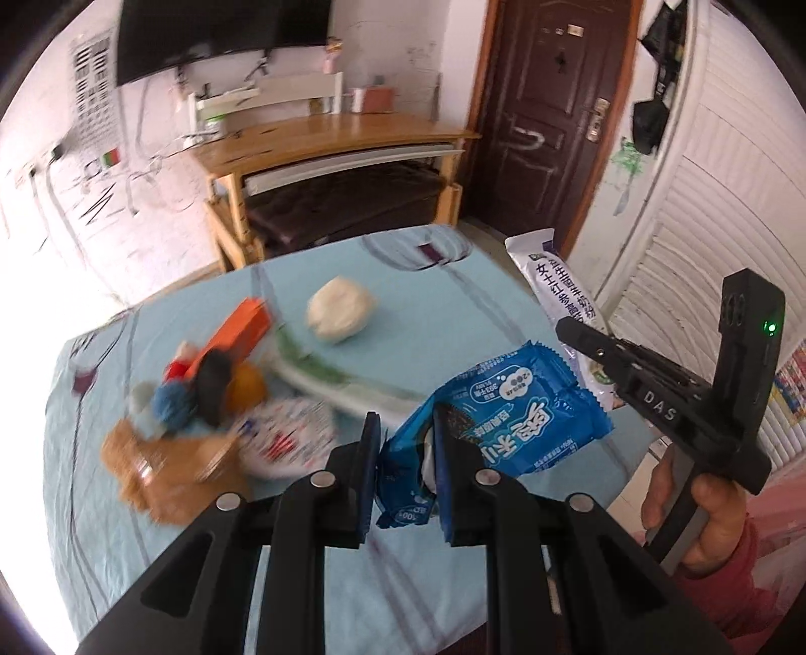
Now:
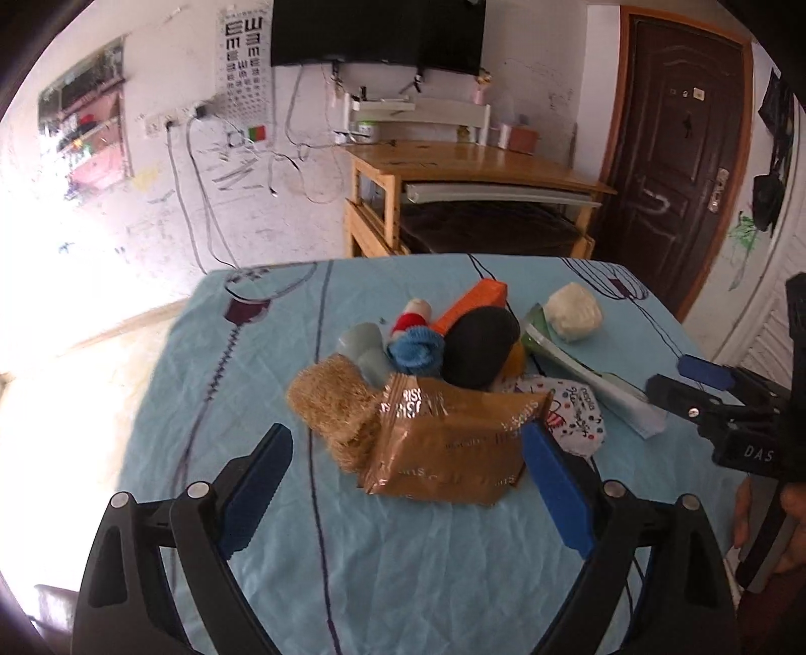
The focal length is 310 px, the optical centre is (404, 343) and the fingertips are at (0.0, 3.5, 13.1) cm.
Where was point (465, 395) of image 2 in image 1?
[184, 446]
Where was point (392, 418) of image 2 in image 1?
[140, 474]
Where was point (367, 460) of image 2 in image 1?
[146, 503]
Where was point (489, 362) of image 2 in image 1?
[213, 405]
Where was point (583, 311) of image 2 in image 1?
[339, 311]
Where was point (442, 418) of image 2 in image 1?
[156, 478]
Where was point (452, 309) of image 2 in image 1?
[206, 347]
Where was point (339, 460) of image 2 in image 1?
[132, 504]
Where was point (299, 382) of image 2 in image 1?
[104, 449]
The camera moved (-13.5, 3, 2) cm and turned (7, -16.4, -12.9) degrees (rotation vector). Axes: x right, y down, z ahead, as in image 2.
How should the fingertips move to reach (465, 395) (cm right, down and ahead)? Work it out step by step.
In image 1: (184, 446)
Lens distortion: too large to triangulate
Depth by eye: about 14.7 cm
Right of the camera = (x - centre x) * depth / focal length = (465 - 404) * 14.7 / 310 = 2.9 cm
Down from the camera = (y - centre y) * depth / focal length = (395 - 343) * 14.7 / 310 = 2.5 cm
Offset = (right, down, depth) - fingertips = (2.9, 2.5, 14.7) - (0.0, 3.5, 13.1) = (2.9, -1.0, 1.6) cm
Between the fingers? no
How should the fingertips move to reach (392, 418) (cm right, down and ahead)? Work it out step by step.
In image 1: (140, 474)
Lens distortion: too large to triangulate
Depth by eye: about 14.1 cm
Right of the camera = (x - centre x) * depth / focal length = (392 - 404) * 14.1 / 310 = -0.5 cm
Down from the camera = (y - centre y) * depth / focal length = (418 - 343) * 14.1 / 310 = 3.4 cm
Offset = (right, down, depth) - fingertips = (-0.5, 3.4, 14.1) - (0.0, 3.5, 13.1) = (-0.5, -0.1, 1.0) cm
Between the fingers? maybe
